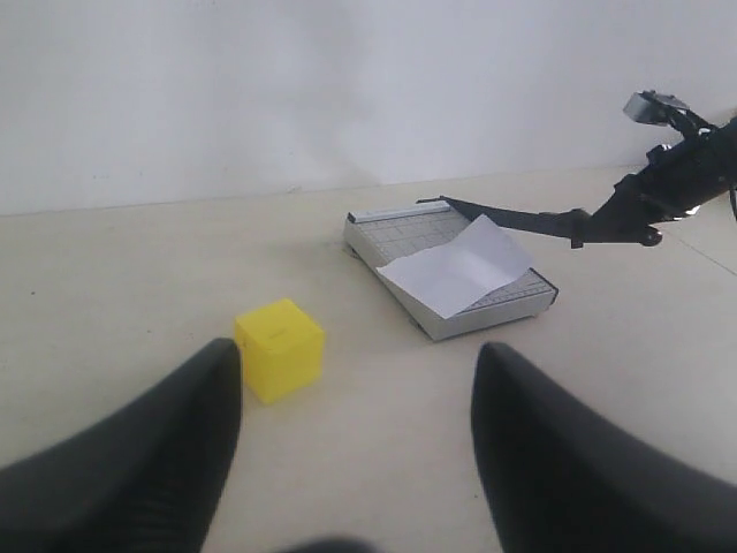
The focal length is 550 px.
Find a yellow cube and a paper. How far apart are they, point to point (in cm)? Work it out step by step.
Yellow cube: pixel (280, 342), depth ≈ 49.6 cm
Paper: pixel (449, 275), depth ≈ 66.5 cm
Gap across the image ≈ 18.6 cm
Depth gap = 66.5 - 49.6 = 16.9 cm
Straight-line distance = √(gap across the image² + depth gap²) = √(18.6² + 16.9²) = 25.1 cm
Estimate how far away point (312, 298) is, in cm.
65.1
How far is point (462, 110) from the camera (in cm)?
92.0
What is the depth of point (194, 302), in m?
0.616
